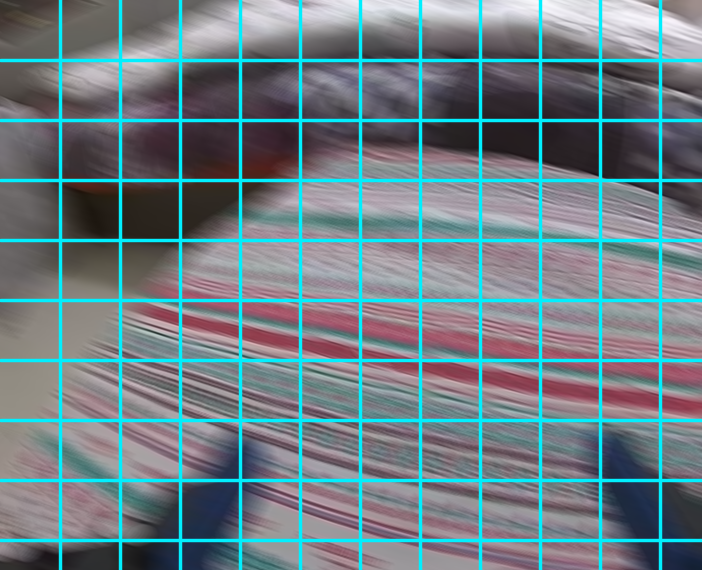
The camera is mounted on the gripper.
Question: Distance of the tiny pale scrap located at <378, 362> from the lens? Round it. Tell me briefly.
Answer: It's roughly 0.31 meters from the lens.

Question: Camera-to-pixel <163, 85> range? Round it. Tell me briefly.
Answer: It's about 0.89 meters away.

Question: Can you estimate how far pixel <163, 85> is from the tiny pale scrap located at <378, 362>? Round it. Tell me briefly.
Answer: It comes to 0.90 meters.

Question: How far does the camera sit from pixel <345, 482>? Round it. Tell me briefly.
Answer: It's 0.25 meters away.

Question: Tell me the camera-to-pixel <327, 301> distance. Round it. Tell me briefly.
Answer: It's roughly 0.37 meters from the lens.

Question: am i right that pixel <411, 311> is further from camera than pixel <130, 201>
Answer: No

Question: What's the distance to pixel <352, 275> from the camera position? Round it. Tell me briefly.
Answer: 0.39 meters or so.

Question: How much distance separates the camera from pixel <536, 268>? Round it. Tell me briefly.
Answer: Maybe 0.34 meters.

